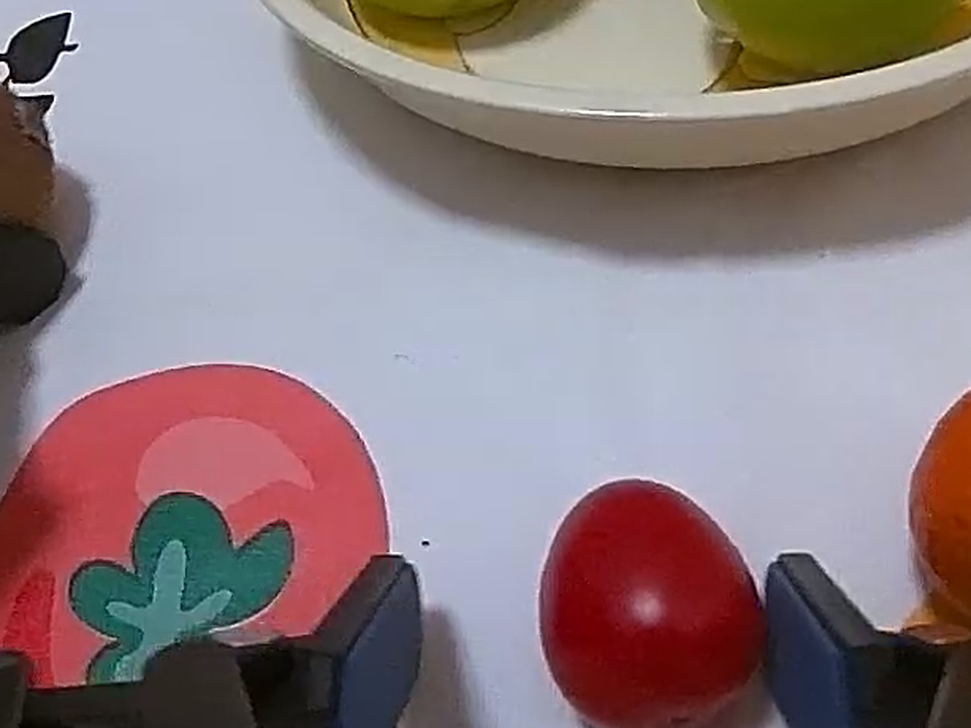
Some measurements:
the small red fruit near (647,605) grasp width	3.2 cm.
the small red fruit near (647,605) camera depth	14.2 cm.
